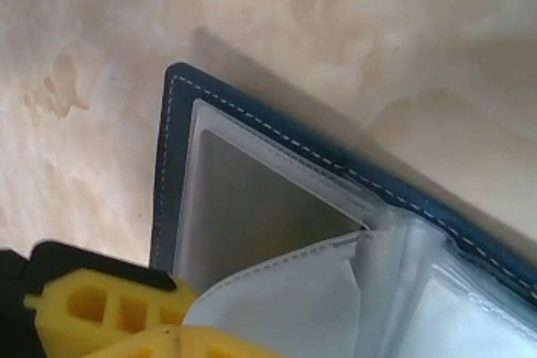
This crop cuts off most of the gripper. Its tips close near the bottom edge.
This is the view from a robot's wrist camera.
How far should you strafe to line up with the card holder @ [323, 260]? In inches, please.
right: 1.2 in
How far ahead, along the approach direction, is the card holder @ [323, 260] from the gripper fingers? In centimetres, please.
3.6 cm
